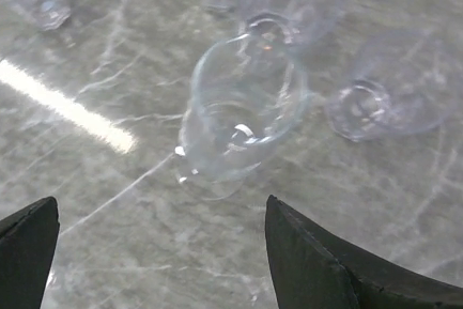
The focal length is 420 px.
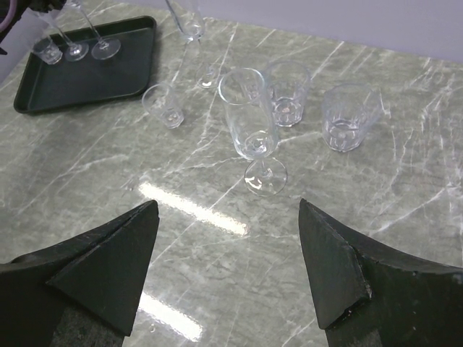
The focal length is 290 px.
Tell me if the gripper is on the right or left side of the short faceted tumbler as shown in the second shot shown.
left
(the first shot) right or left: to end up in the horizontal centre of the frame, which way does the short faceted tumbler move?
left
